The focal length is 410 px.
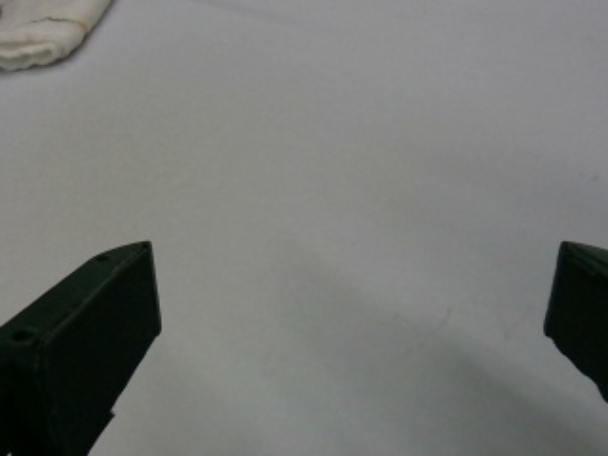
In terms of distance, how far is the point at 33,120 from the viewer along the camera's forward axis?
0.860ft

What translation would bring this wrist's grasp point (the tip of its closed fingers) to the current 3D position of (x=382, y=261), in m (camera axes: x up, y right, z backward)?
(-0.006, 0.018, -0.038)

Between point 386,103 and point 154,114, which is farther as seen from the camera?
point 154,114

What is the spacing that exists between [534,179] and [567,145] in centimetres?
2.3

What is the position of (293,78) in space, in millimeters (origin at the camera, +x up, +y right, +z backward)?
(83, -6, -229)

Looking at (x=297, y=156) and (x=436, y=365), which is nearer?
(x=436, y=365)

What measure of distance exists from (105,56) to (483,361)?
0.306 metres

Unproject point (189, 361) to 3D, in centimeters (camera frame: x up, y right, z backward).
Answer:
(-4.6, -4.0, -14.4)

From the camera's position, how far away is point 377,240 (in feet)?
0.512

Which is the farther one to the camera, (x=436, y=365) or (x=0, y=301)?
(x=0, y=301)

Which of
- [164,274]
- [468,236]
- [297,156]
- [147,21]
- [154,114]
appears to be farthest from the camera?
[147,21]

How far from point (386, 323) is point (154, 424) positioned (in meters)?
0.082

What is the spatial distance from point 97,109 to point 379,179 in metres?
0.185

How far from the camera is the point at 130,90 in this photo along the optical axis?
259 mm

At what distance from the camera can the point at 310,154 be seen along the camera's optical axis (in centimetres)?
19.1

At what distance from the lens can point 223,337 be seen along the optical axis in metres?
0.146

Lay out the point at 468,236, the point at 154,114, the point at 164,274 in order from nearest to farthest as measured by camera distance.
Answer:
the point at 468,236
the point at 164,274
the point at 154,114

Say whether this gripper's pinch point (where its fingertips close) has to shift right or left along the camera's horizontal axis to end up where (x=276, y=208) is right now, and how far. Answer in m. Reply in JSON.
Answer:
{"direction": "left", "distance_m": 0.023}

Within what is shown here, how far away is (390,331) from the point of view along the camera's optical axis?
13.4cm

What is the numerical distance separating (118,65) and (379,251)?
233 millimetres

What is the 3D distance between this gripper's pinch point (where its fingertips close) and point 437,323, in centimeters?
4.5

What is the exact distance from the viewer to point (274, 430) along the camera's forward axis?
0.409ft

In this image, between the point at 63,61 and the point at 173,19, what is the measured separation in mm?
86

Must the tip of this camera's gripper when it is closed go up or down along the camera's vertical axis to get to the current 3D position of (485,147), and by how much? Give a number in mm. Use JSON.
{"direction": "up", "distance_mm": 40}

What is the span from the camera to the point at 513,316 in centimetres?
12.8

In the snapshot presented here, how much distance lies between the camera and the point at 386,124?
19.2 cm

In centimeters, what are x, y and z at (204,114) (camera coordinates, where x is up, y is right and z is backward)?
(6.2, -5.4, -22.7)
